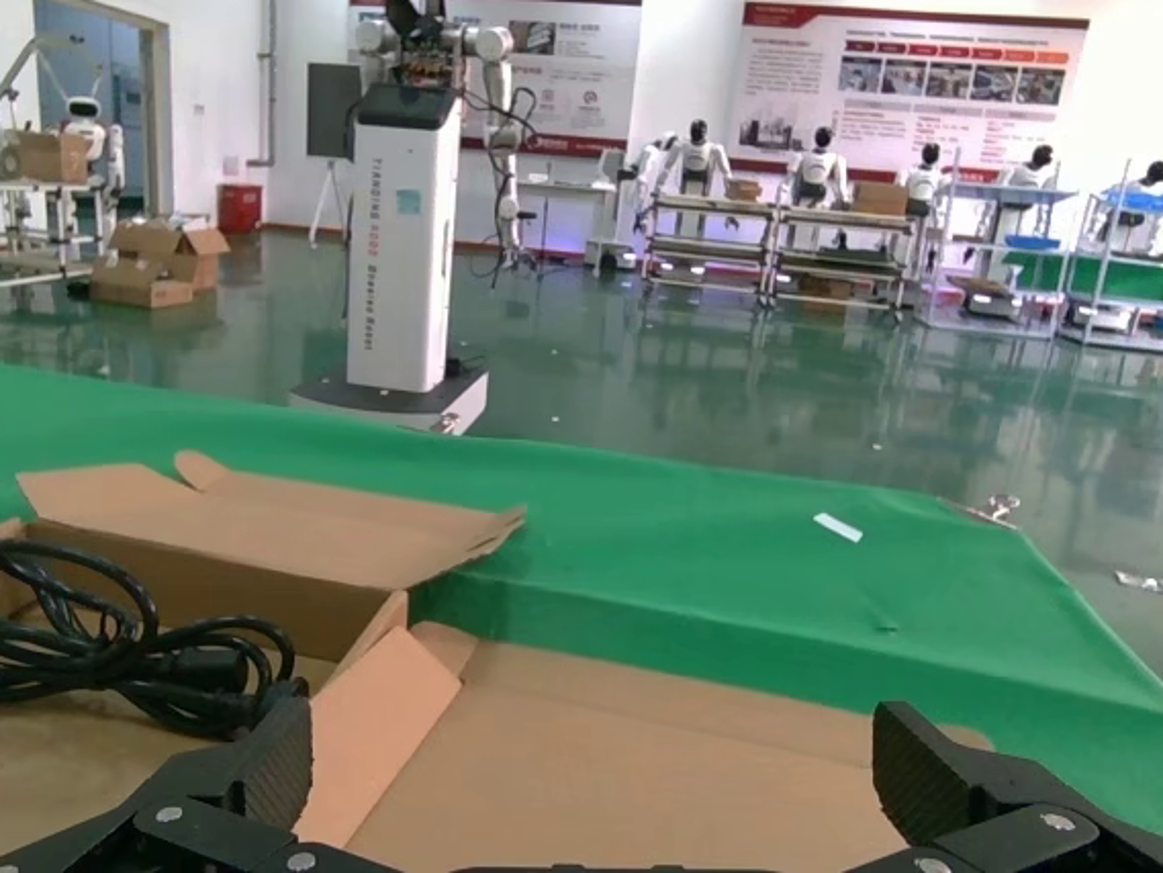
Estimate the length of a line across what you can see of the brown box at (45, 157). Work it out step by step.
Actual span ≈ 37.2 cm
Endpoints: (19, 157), (86, 157)
Apparent span = 86 − 19 = 67 px
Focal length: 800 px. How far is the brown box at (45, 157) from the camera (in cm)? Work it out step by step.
Distance from the camera = focal length × actual span / apparent span = 800 × 37.2 / 67 = 444.2 cm
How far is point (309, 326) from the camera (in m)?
4.513
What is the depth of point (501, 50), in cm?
258.6
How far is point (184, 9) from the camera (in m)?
6.105
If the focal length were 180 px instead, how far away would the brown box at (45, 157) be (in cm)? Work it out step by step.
Distance from the camera = focal length × actual span / apparent span = 180 × 37.2 / 67 = 99.9 cm
